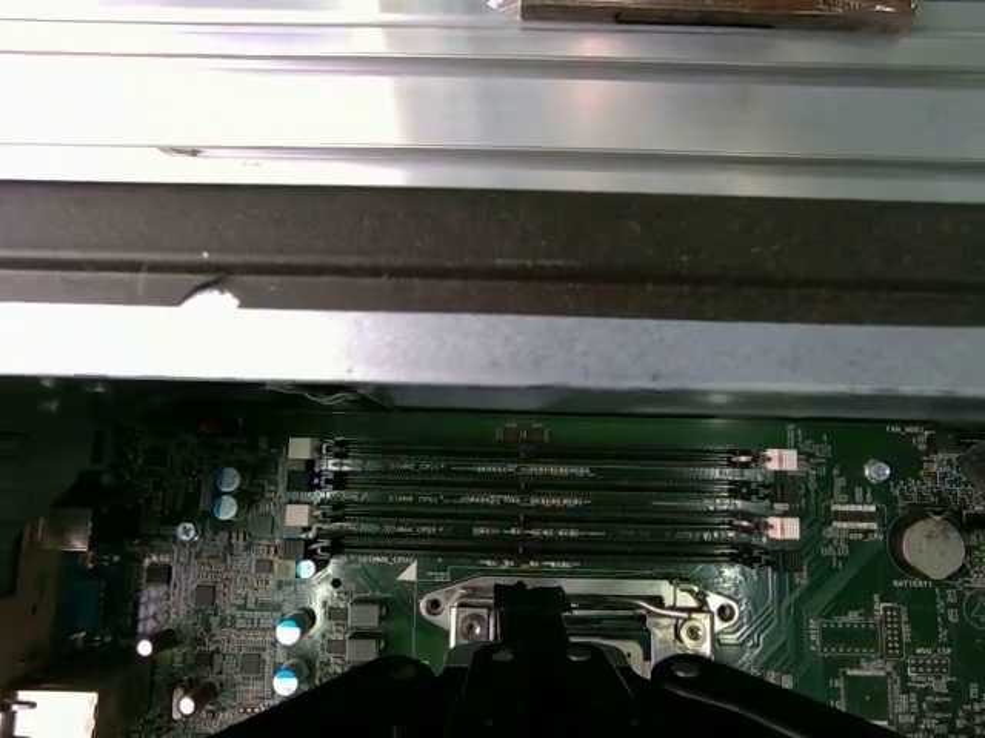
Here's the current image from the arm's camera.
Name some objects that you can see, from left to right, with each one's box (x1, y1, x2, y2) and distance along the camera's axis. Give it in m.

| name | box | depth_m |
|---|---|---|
| silver metal rail | [0, 300, 985, 420] | 0.056 |
| green motherboard | [119, 411, 985, 738] | 0.199 |
| blue cylindrical capacitor | [212, 495, 239, 521] | 0.192 |
| blue cylindrical capacitor | [214, 466, 242, 494] | 0.193 |
| blue cylindrical capacitor | [272, 658, 311, 696] | 0.189 |
| blue cylindrical capacitor | [275, 609, 316, 646] | 0.187 |
| black memory slot | [319, 518, 748, 547] | 0.199 |
| black memory slot | [320, 535, 776, 567] | 0.198 |
| black memory slot | [325, 469, 768, 495] | 0.200 |
| black memory slot | [326, 503, 757, 534] | 0.198 |
| black memory slot | [326, 455, 742, 478] | 0.201 |
| black memory slot | [328, 441, 759, 467] | 0.200 |

